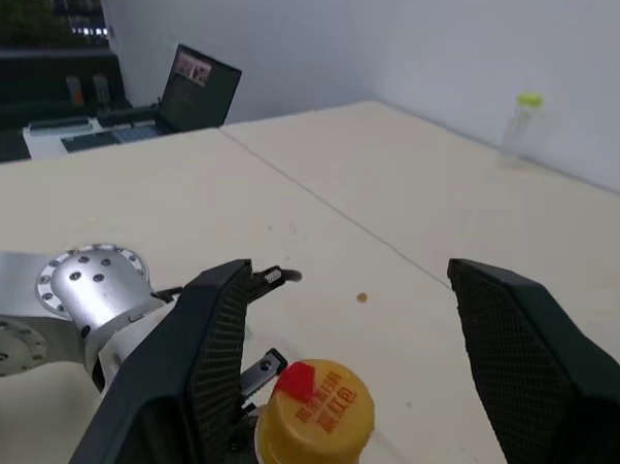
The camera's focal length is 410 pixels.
Q1. Would you say the point at (275, 194) is behind the point at (318, 376), depth-wise, from the camera's view?
a. Yes
b. No
A1. a

Q2. Work out how far the point at (103, 335) is from the camera's viewpoint.
a. 18.7 cm
b. 33.1 cm
A2. a

Q3. Camera distance of the point at (317, 459)?
a. 17.7 cm
b. 30.8 cm
c. 53.6 cm
d. 10.2 cm
A3. d

Q4. Distance from the point at (103, 335) to the point at (318, 376)?
a. 6.9 cm
b. 3.9 cm
c. 21.8 cm
d. 12.2 cm
A4. d

Q5. i need the depth for the point at (536, 334)
a. 6.7 cm
b. 3.8 cm
A5. a

Q6. Find the real distance, not the image one, between the point at (536, 334) and the point at (310, 262).
a. 34.1 cm
b. 23.5 cm
A6. a

